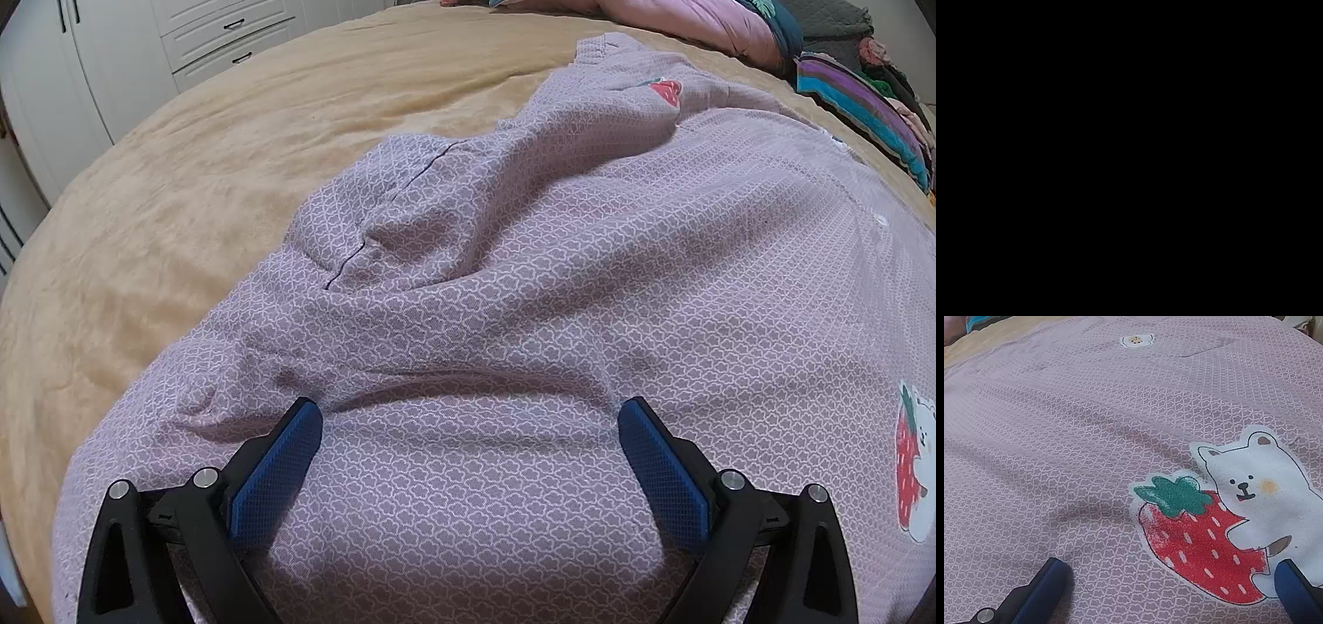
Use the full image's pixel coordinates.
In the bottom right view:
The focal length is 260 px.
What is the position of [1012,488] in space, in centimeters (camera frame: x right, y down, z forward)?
(-6.2, 0.8, 11.9)

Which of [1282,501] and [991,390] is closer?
[1282,501]

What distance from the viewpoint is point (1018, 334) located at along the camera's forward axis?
40.2 cm

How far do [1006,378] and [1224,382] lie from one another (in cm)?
20.7

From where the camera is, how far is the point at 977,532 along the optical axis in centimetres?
10.5

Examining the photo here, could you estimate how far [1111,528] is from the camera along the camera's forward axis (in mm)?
99

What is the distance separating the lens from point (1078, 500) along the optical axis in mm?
109

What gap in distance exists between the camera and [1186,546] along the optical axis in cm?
9.1

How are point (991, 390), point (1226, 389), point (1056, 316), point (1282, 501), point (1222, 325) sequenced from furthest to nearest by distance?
1. point (1056, 316)
2. point (1222, 325)
3. point (991, 390)
4. point (1226, 389)
5. point (1282, 501)

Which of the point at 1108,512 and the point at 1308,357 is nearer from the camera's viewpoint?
the point at 1108,512

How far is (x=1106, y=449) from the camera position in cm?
12.2

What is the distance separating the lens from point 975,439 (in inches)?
6.06

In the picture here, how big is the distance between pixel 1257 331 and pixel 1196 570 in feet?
0.783

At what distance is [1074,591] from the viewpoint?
3.31 inches

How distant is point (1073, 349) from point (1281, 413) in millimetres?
219

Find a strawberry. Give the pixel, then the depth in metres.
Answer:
[1232, 519], 0.094 metres

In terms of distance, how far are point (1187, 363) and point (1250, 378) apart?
49 mm

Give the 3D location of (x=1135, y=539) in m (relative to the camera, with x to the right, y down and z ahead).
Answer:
(0.000, 0.027, 0.095)
